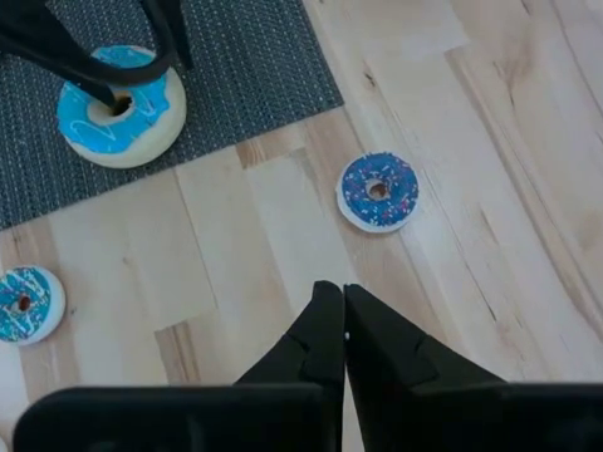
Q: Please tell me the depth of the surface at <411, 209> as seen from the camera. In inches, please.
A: 9 in.
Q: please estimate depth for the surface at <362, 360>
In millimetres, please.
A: 82 mm.
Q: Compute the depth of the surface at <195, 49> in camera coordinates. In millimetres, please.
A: 295 mm.
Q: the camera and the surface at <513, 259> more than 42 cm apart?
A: No.
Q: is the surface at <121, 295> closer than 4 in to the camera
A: No.
